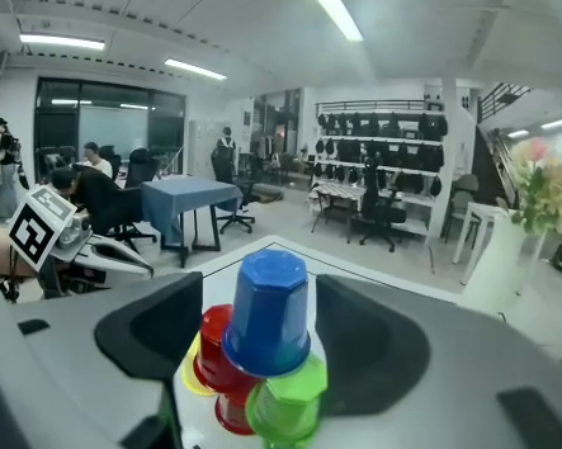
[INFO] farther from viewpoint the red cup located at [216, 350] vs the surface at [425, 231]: surface at [425, 231]
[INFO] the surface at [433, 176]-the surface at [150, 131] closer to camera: surface at [433, 176]
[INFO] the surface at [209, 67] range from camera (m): 3.04
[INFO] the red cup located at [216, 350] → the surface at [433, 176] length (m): 3.25
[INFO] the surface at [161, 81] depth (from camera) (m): 3.25
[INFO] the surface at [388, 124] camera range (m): 2.44
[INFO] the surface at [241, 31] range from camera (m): 1.85
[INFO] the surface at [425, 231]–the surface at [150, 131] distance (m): 6.04
